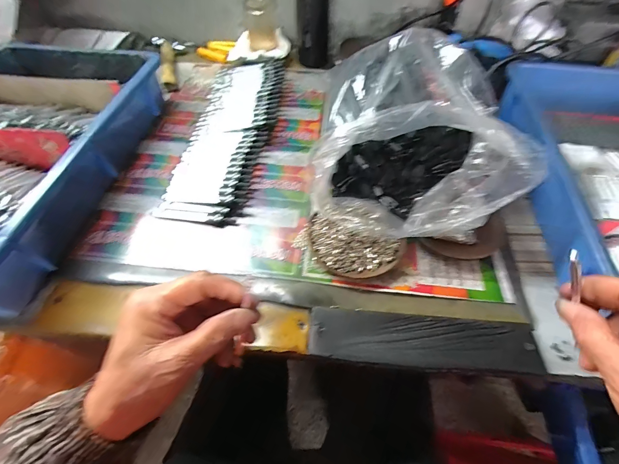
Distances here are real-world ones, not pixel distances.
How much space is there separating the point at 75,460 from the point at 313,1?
64.5 centimetres

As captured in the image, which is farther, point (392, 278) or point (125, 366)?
point (392, 278)

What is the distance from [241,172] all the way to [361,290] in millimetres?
231

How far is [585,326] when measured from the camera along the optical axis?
18.8 centimetres

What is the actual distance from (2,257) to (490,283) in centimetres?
50.4

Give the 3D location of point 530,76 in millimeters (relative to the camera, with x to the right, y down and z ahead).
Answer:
(354, -249, 453)

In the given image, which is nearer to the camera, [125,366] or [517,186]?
[125,366]

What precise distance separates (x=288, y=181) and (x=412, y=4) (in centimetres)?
44.1

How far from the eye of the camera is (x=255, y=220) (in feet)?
1.246

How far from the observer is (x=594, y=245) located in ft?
0.891

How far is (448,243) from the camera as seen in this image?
34.7 centimetres

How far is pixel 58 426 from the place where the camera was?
0.569 feet

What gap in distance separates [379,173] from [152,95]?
1.237ft

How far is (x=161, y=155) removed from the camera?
0.439 m

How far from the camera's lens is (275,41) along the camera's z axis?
578 millimetres

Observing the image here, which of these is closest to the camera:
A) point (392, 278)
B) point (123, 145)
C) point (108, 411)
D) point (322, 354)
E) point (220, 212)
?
point (108, 411)

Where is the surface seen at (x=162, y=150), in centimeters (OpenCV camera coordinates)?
(-23.2, -12.8, 44.7)

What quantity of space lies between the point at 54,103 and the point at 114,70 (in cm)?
12.6

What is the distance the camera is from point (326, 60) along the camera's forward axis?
58.6 cm

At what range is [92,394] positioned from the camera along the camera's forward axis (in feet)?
0.572

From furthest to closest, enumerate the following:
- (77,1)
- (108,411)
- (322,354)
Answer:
1. (77,1)
2. (322,354)
3. (108,411)

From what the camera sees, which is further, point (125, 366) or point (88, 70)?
point (88, 70)

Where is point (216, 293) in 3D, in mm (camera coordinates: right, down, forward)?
(-66, 43, 201)
